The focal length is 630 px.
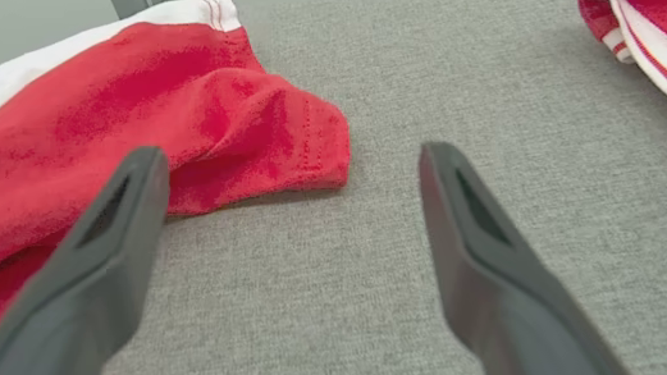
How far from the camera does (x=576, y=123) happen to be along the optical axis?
0.841ft

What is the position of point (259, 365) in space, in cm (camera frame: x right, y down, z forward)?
(-2.4, 5.4, 20.0)

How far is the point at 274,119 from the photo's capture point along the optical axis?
250 millimetres

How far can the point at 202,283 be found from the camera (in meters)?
0.225

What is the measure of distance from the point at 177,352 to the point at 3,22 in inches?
26.02

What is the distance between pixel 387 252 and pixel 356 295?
0.020 meters

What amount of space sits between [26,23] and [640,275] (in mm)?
726

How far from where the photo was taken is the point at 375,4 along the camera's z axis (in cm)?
37.4

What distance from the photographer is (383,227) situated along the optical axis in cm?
23.2

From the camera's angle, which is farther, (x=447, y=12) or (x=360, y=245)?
(x=447, y=12)

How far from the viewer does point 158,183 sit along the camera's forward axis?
3.88 inches

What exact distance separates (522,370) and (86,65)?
20.8cm

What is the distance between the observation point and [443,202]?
0.096 metres

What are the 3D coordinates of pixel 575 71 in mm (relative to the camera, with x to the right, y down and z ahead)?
(104, -51, 282)

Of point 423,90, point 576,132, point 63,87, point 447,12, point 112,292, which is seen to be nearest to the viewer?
point 112,292

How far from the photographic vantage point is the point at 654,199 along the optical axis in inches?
8.79

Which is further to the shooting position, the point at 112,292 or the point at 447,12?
the point at 447,12

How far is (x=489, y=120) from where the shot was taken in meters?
0.266

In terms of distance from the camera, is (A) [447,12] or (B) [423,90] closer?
(B) [423,90]

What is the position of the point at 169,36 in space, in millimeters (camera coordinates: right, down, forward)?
(-69, -63, 253)

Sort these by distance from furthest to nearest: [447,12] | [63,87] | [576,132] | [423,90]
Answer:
[447,12] > [423,90] > [576,132] > [63,87]

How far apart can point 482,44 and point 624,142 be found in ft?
0.304
